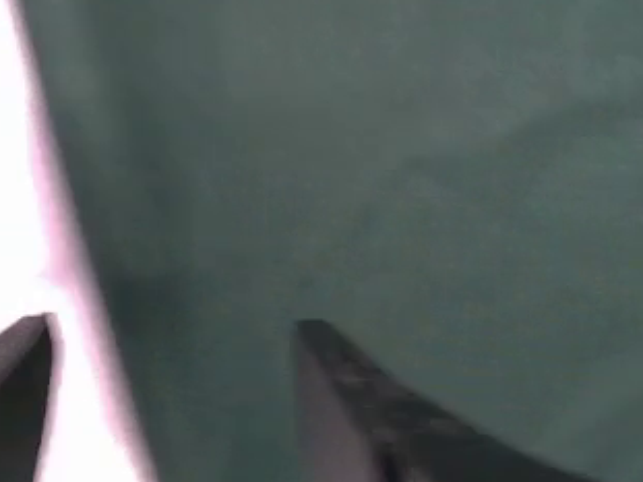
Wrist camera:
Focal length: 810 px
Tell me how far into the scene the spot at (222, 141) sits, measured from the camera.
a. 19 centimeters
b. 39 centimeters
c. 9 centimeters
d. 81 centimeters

a. 19 centimeters

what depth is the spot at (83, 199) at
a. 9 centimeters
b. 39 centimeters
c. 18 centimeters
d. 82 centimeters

c. 18 centimeters

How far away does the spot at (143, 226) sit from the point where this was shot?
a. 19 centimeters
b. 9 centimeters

a. 19 centimeters

